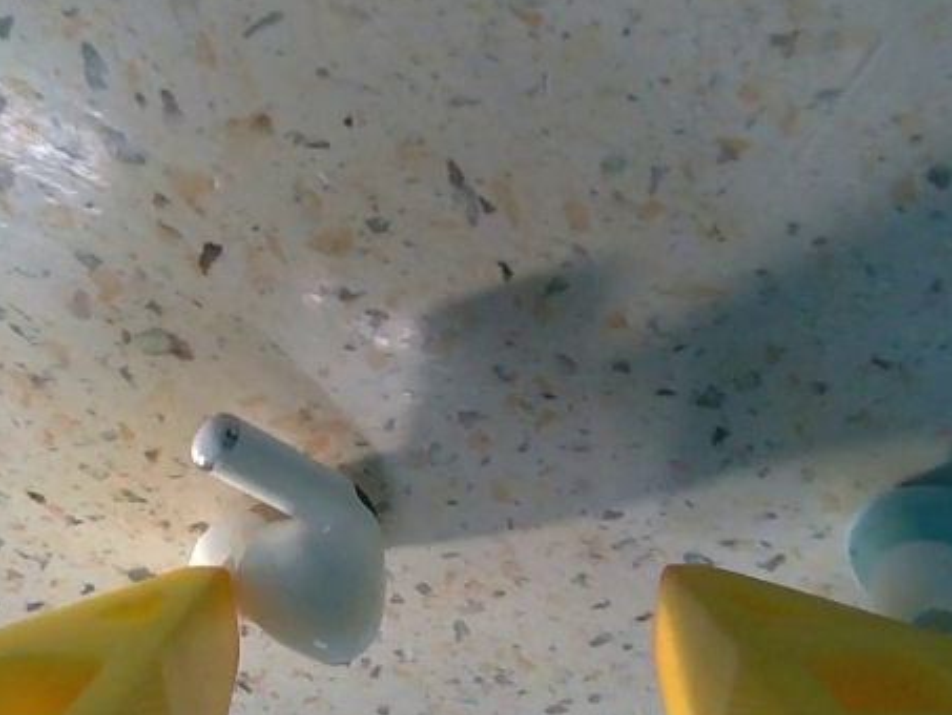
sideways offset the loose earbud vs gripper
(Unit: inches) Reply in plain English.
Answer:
0.6 inches to the left, approximately.
